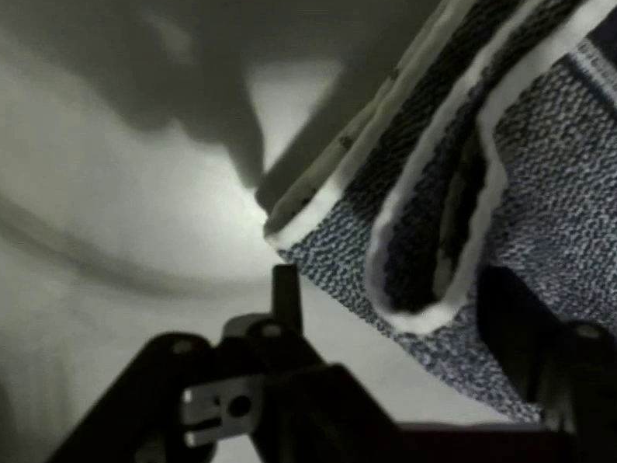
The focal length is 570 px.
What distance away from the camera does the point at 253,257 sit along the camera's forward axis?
0.722 ft

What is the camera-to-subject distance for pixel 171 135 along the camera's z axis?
0.641 feet

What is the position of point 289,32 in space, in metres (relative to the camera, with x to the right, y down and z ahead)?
(-0.006, -0.064, 0.184)

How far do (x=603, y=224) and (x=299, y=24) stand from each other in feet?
0.396

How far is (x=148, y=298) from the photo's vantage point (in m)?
0.223

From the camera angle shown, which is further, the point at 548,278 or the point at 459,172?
the point at 548,278

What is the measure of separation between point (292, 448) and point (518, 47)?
5.26 inches

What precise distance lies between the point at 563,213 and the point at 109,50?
0.514ft

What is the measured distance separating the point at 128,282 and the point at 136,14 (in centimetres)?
9.9

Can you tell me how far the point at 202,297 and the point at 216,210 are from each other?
3.9 cm

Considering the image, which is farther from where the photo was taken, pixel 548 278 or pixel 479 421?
pixel 479 421

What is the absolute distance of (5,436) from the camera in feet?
0.803

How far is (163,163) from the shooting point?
199mm

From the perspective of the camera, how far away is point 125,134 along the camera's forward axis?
193mm

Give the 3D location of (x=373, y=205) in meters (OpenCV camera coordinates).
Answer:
(0.021, -0.008, 0.183)

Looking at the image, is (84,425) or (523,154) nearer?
(84,425)

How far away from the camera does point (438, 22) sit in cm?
17.5

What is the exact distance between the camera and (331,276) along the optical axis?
0.634 ft

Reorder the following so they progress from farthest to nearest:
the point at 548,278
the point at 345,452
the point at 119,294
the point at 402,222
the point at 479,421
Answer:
the point at 479,421, the point at 119,294, the point at 548,278, the point at 402,222, the point at 345,452

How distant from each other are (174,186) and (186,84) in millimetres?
37

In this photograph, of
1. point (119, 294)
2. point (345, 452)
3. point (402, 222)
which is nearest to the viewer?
point (345, 452)

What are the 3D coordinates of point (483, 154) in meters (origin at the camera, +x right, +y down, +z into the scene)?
(0.053, -0.023, 0.175)

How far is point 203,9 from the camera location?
7.01 inches
